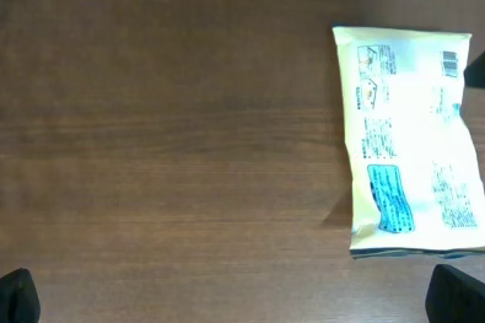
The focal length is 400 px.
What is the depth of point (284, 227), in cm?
36.5
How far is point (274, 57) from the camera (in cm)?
38.9
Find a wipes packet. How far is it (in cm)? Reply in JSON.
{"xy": [419, 195], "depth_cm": 37.4}
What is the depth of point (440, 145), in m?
0.39
